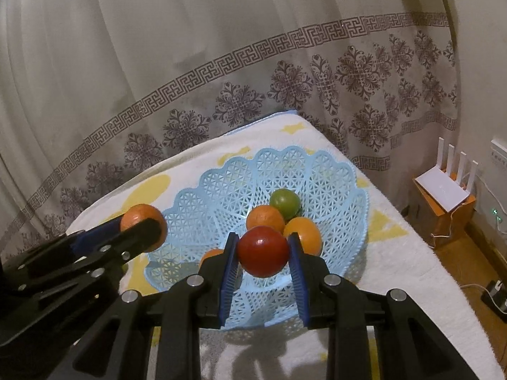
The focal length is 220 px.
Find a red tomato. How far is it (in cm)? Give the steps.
Location: (263, 251)
Edges: (245, 233), (281, 269)
Span in the image = √((281 - 245)² + (269 - 233)²) = 51 px
Actual span ≈ 2.7 cm
Distance from the camera = focal length · actual span / span in the image = 220 · 2.7 / 51 = 11.6 cm
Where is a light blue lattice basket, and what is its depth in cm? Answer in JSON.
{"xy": [203, 214], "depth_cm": 26.4}
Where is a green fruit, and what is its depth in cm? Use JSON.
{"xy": [284, 199], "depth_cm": 22.6}
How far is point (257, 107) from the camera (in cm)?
56.3
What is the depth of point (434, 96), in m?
0.591
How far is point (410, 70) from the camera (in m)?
0.545
